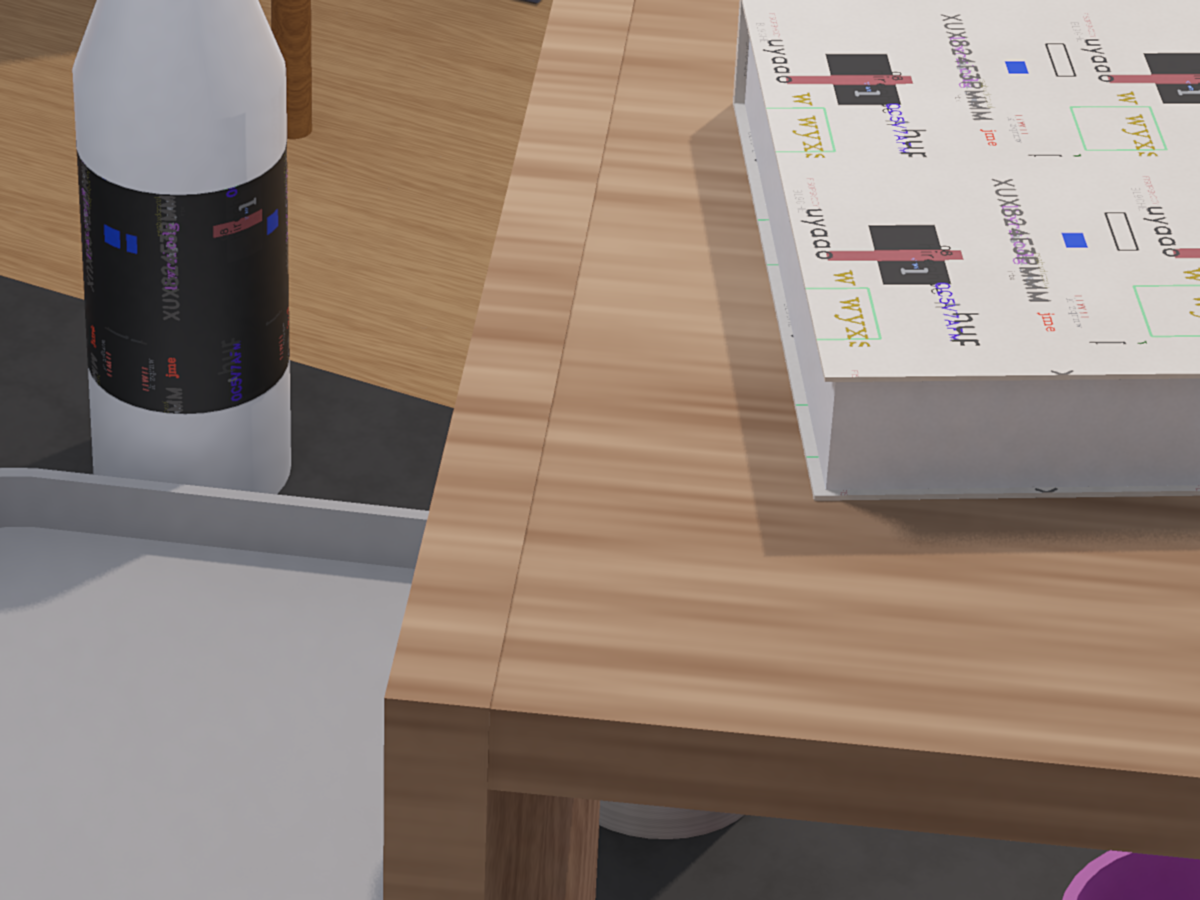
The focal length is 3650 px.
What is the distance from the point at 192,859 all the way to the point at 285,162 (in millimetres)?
209

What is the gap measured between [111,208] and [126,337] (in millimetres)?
43

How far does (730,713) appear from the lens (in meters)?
0.548

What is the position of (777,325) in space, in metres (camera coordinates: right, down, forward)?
(0.031, -0.022, 0.635)

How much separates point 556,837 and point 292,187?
71.87 inches

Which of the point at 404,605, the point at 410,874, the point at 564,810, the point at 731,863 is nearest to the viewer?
the point at 410,874

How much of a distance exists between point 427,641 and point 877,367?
0.086m

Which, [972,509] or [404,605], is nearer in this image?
[972,509]

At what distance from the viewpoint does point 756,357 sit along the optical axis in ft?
2.057

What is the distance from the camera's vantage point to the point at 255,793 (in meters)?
0.985

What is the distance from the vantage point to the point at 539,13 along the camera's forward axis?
107.84 inches

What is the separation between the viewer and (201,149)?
3.328 feet

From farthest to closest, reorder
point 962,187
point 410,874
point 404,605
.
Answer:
point 404,605 → point 962,187 → point 410,874

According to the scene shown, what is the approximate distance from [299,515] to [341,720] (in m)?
0.078

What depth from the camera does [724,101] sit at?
0.698m

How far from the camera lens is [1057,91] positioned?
0.657 meters

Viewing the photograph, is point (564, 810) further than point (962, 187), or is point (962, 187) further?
point (564, 810)

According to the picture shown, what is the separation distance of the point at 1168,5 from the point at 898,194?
0.090m

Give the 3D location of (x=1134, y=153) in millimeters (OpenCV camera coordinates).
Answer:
(94, -52, 640)

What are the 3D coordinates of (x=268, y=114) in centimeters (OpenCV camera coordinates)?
(-9.3, -9.4, 102.4)

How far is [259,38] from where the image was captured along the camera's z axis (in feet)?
3.341

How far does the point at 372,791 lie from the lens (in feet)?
3.241
